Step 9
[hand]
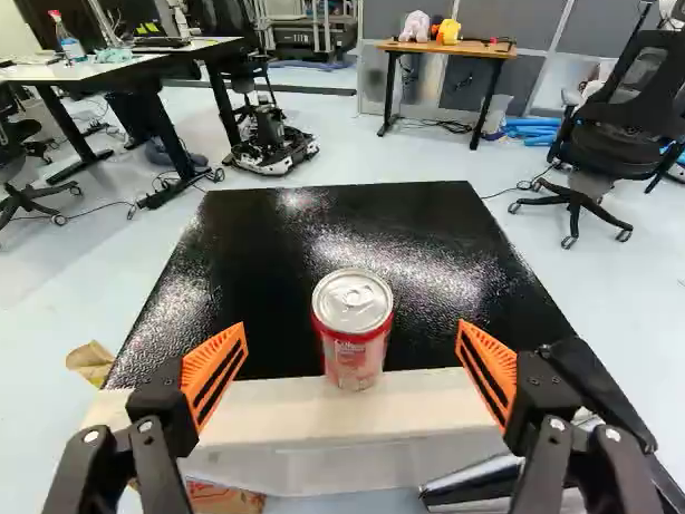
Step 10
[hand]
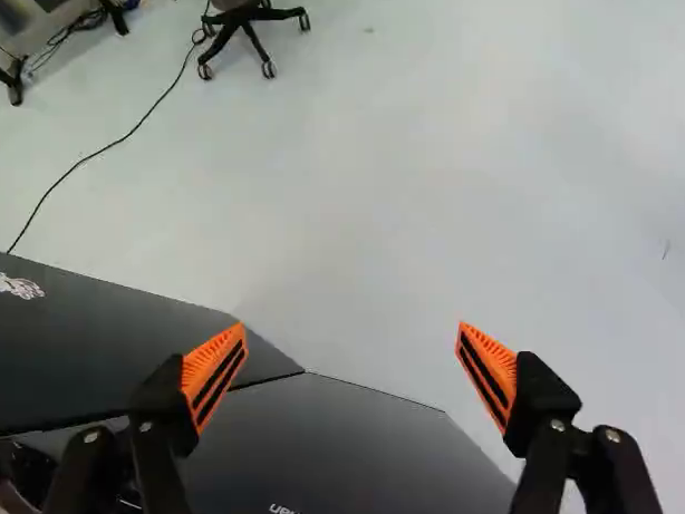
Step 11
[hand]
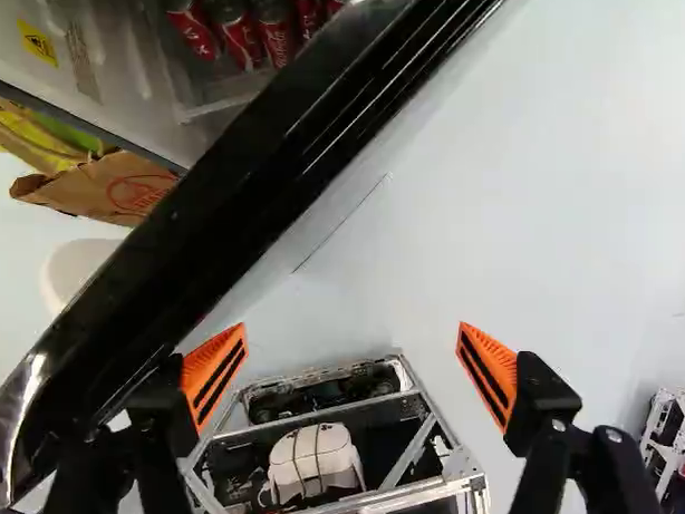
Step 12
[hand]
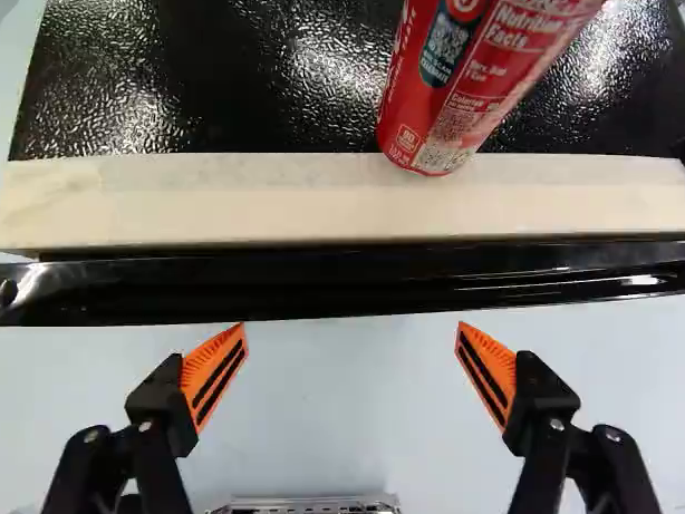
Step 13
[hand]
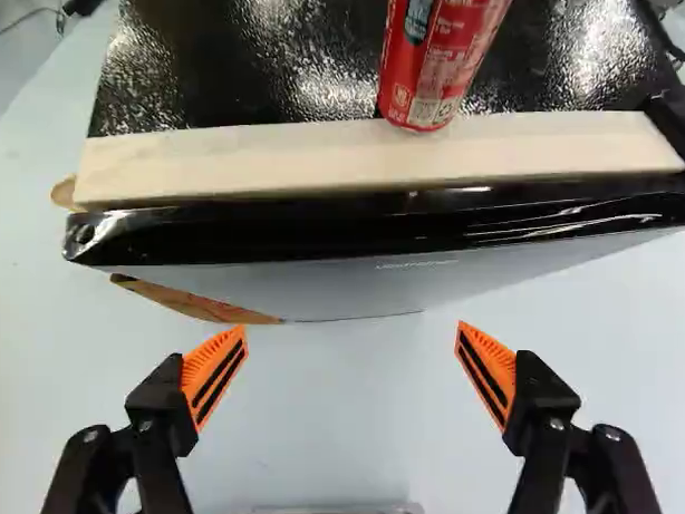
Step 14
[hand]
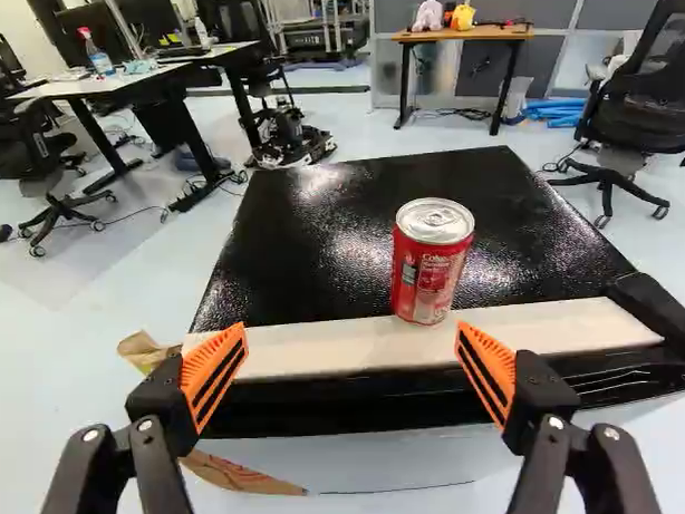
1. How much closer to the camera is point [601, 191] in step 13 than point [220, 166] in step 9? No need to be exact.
2.2 metres
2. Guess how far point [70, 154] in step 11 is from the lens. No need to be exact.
0.8 metres
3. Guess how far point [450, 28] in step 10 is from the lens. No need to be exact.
1.3 metres
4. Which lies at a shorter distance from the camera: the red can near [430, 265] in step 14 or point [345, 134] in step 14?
the red can near [430, 265] in step 14
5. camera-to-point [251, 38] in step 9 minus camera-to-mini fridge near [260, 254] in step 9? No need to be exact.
1.9 metres
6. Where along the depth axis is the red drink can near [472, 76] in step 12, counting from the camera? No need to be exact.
0.1 metres
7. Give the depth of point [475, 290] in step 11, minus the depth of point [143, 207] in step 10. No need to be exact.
-0.4 metres
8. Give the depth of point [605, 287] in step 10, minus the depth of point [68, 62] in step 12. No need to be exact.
0.7 metres
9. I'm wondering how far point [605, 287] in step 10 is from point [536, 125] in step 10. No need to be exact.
0.7 metres
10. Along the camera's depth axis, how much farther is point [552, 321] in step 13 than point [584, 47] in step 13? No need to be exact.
0.7 metres
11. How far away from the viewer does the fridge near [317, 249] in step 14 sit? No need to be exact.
0.3 metres
